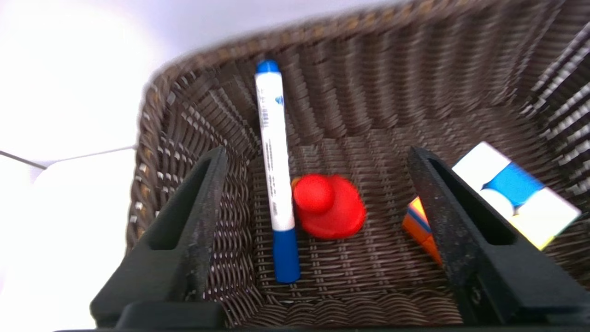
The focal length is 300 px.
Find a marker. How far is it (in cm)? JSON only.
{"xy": [269, 79], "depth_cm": 18.3}
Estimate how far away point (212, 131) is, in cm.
22.4
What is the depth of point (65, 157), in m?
0.322
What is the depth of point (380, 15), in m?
0.175
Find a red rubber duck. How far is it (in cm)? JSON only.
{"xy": [330, 209], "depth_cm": 20.3}
